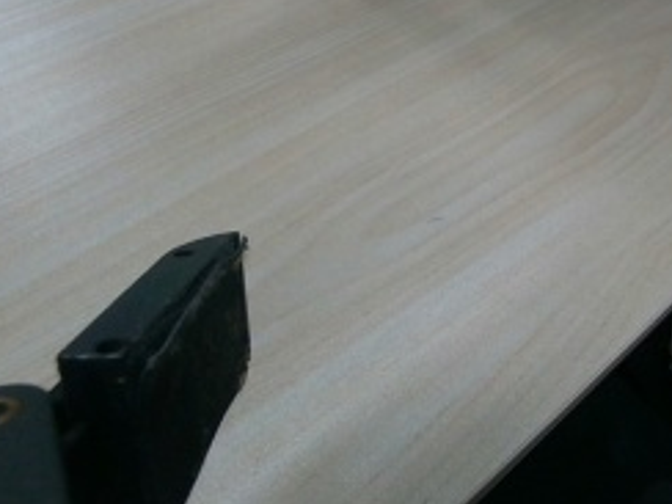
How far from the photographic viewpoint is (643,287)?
14.7 cm

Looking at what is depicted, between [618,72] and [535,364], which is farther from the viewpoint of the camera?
[618,72]

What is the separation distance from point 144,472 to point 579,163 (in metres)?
0.148

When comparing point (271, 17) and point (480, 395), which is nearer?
point (480, 395)

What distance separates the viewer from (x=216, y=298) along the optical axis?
0.088m

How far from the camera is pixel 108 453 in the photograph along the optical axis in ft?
0.230

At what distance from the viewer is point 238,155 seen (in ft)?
0.600

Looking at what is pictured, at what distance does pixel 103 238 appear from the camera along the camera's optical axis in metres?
0.168

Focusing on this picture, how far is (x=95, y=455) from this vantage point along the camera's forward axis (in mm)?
70

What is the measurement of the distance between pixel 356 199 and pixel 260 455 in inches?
2.86

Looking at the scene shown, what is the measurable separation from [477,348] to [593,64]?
0.118 metres

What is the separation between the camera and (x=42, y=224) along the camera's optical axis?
0.173 meters

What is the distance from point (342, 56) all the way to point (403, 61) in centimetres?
2.1

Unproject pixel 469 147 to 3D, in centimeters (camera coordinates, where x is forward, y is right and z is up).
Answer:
(17.9, 4.1, 3.2)

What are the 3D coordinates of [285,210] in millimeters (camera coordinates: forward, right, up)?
(170, -13, 12)

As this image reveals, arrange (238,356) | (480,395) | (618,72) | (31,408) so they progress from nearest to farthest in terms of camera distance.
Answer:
(31,408) → (238,356) → (480,395) → (618,72)

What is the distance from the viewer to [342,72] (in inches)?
7.92

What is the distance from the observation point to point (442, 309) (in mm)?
148

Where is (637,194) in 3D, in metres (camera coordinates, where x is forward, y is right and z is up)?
(0.164, 0.088, 0.017)

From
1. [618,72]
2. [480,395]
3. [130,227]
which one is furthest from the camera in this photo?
[618,72]

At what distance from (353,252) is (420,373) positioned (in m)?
0.038

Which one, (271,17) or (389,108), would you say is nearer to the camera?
(389,108)

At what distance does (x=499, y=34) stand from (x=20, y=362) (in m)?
0.178
